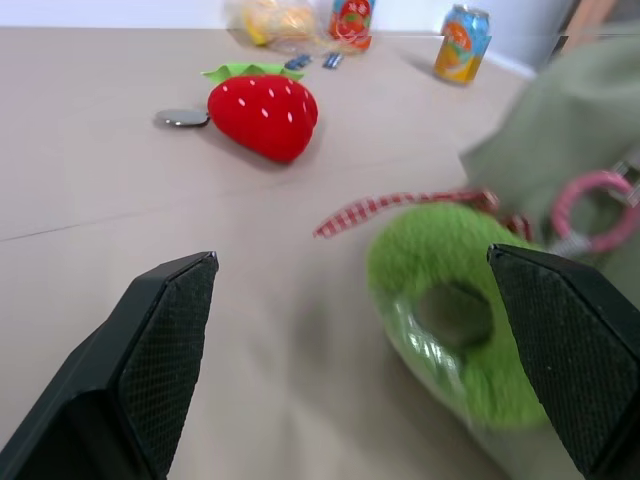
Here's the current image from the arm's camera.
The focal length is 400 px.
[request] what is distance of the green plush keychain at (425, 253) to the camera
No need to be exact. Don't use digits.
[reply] thirteen centimetres
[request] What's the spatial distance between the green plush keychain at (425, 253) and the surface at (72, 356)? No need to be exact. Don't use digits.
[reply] ten centimetres
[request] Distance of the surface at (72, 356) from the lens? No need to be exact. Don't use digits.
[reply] six centimetres
